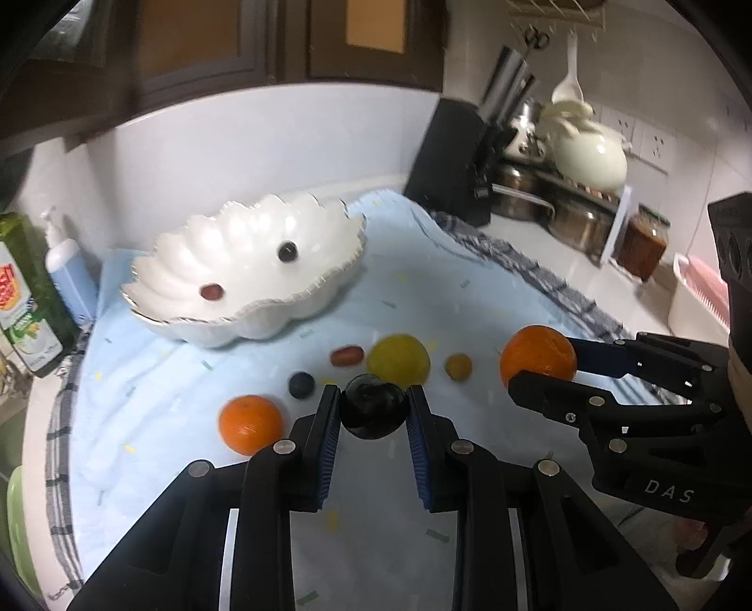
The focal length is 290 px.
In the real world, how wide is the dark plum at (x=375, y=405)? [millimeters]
~28 millimeters
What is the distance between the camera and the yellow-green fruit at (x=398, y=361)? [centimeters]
~20.4 centimeters
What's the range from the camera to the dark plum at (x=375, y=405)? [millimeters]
~109 millimeters
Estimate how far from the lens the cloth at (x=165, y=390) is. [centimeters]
~21.0 centimeters
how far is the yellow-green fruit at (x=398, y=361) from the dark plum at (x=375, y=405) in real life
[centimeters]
~9.6 centimeters
